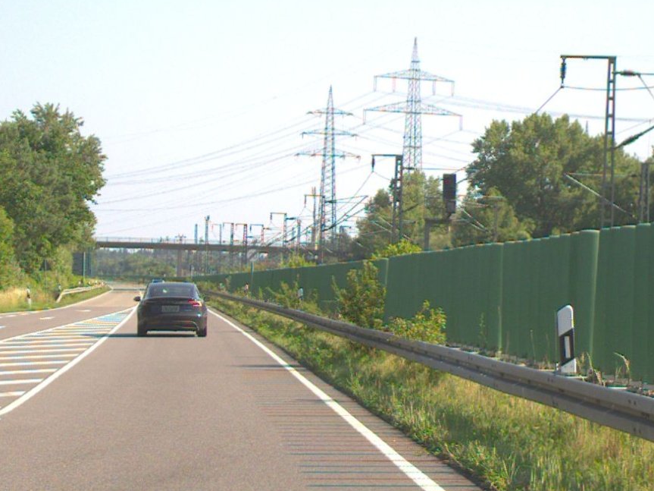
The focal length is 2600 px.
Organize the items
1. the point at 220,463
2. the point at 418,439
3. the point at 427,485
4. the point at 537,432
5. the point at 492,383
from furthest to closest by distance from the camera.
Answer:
the point at 492,383 > the point at 418,439 > the point at 537,432 > the point at 220,463 > the point at 427,485

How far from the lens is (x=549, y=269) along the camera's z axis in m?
26.3

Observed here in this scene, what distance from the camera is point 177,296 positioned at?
66.9m

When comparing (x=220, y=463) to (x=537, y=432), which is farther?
(x=537, y=432)

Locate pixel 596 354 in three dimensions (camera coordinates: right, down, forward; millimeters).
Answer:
(2208, 883, 21349)

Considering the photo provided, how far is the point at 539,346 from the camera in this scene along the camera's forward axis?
26609 millimetres

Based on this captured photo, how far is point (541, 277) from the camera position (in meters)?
27.0

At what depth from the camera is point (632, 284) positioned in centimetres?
2114

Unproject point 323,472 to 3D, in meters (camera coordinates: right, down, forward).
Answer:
(-0.03, 1.77, 20.35)

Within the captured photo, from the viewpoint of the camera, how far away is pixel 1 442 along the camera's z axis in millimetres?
23438

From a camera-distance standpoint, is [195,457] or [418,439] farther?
[418,439]

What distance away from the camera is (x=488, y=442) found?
73.5 ft

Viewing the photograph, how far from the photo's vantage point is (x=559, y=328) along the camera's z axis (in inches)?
1005

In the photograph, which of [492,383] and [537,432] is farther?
[492,383]

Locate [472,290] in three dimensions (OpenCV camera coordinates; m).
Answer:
(1.88, 0.58, 33.52)

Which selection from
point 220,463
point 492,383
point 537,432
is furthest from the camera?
point 492,383

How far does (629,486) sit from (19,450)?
686 centimetres

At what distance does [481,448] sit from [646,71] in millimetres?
54538

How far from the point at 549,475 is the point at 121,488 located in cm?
310

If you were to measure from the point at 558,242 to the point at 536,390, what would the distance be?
1769 mm

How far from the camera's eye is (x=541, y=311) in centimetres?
2698

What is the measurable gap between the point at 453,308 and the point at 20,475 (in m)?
17.1

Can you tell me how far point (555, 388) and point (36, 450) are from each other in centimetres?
473
